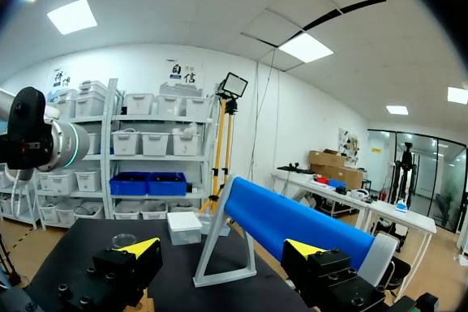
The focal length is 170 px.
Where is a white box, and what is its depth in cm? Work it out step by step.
Pixel: (184, 228)
Edge pixels: (168, 229), (202, 226)
Size in the image = √((202 − 168)² + (229 − 226)²) = 34 px
True size ≈ 10.9 cm
Distance from the camera = focal length × true size / size in the image = 170 × 10.9 / 34 = 54.5 cm
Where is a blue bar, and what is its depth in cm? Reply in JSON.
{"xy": [301, 224], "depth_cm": 16.1}
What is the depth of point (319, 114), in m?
3.01
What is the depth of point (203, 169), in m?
2.30
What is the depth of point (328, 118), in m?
3.13
